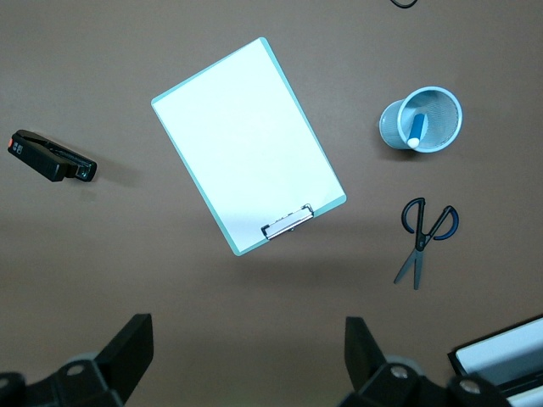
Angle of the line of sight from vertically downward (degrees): 8°
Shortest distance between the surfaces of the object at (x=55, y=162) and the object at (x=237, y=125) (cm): 13.6cm
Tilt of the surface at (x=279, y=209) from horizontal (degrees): 0°
